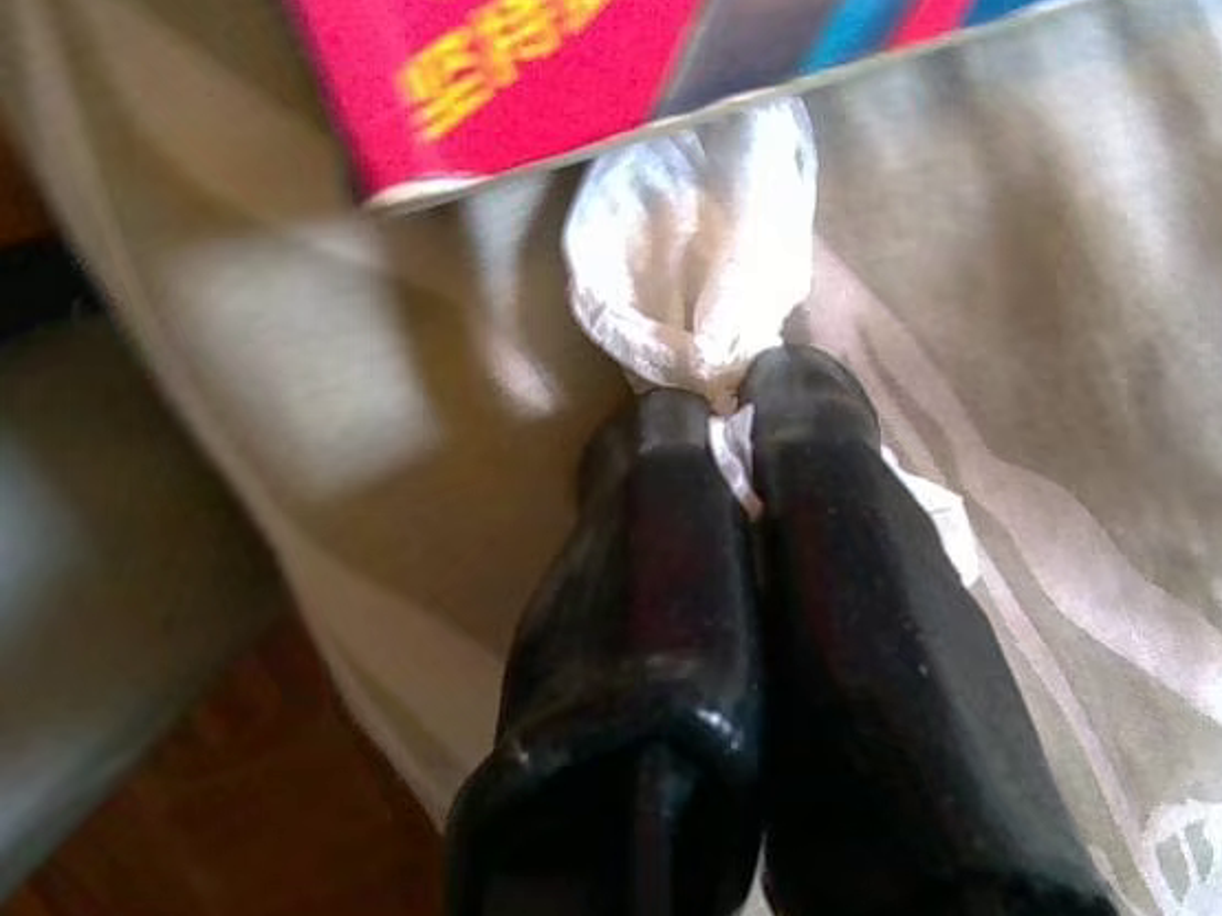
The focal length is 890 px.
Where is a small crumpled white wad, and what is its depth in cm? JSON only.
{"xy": [688, 245], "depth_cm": 9.2}
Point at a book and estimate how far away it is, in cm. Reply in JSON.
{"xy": [641, 47], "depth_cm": 6.5}
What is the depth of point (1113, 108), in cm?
9.4
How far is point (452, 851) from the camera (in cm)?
6.4
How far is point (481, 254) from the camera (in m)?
0.087
